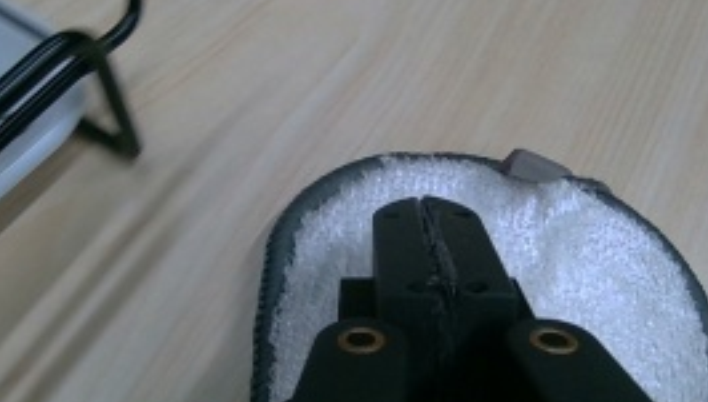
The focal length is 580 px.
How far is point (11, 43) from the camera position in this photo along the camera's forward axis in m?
0.149

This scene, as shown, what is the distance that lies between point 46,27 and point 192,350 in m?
0.097

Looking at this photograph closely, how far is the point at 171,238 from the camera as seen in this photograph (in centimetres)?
13.3

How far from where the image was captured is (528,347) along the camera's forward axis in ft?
0.228

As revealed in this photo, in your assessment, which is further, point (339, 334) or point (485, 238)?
point (485, 238)

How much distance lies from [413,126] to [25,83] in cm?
9.0

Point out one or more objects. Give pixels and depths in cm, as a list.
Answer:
- white slipper [608,275]: 11.4 cm

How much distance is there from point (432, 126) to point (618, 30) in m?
0.073

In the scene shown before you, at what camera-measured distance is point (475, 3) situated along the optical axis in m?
0.176

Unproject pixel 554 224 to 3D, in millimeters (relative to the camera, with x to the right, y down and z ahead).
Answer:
(43, 5, 121)

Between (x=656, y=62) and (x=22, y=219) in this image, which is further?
(x=656, y=62)

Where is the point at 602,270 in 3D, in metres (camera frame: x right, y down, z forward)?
(0.050, 0.014, 0.115)

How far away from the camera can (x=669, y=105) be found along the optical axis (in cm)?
16.5

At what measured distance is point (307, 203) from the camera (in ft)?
0.394

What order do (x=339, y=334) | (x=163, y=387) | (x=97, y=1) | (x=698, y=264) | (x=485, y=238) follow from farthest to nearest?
(x=97, y=1), (x=698, y=264), (x=163, y=387), (x=485, y=238), (x=339, y=334)

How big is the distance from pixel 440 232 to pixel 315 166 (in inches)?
2.22

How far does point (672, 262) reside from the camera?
11.6 cm

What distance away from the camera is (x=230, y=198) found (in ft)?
0.456
